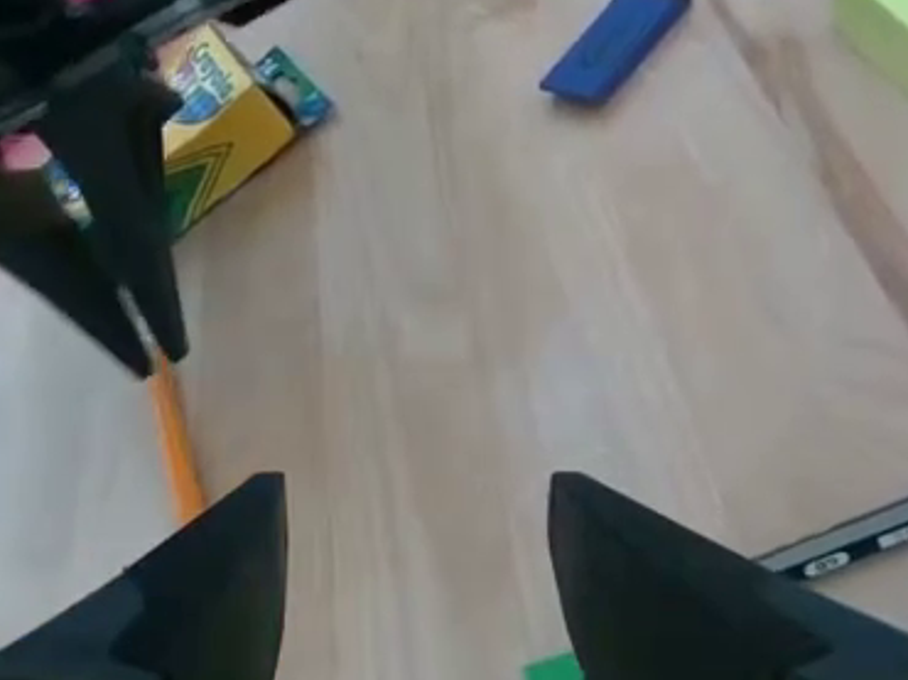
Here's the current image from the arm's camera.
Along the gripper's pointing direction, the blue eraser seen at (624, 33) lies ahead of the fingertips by 161 mm.
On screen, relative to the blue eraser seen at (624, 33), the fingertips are lower.
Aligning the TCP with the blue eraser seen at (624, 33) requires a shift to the right.
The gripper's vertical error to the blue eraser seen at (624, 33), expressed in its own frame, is 70 mm up.
